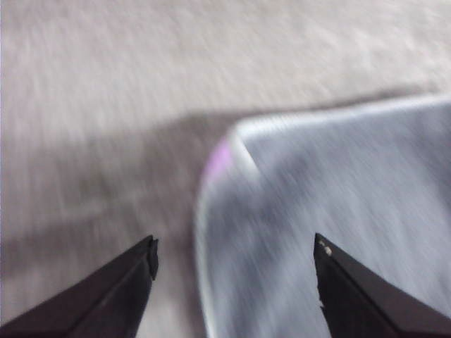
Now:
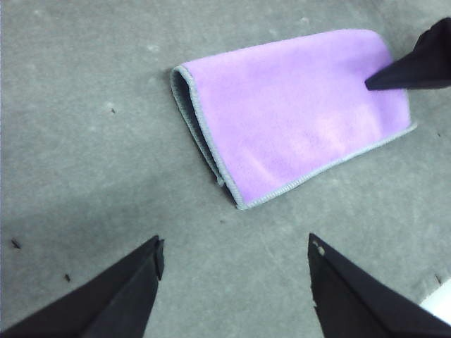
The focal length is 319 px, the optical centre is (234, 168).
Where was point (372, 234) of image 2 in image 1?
out of view
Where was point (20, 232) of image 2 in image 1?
out of view
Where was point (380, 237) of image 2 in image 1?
out of view
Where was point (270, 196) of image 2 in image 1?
out of view
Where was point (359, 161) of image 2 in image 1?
out of view
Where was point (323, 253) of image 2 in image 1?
on the gripper
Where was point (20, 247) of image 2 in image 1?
out of view
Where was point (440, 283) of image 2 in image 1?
out of view
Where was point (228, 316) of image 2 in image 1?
out of view
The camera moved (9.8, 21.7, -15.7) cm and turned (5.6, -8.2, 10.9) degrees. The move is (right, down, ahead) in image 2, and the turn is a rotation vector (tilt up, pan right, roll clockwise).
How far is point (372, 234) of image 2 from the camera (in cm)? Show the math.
Match in image 1: out of view, so can't triangulate
Depth by eye ≈ 30.5 cm
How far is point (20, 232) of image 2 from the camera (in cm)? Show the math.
Match in image 1: out of view, so can't triangulate
Depth by eye ≈ 21.0 cm
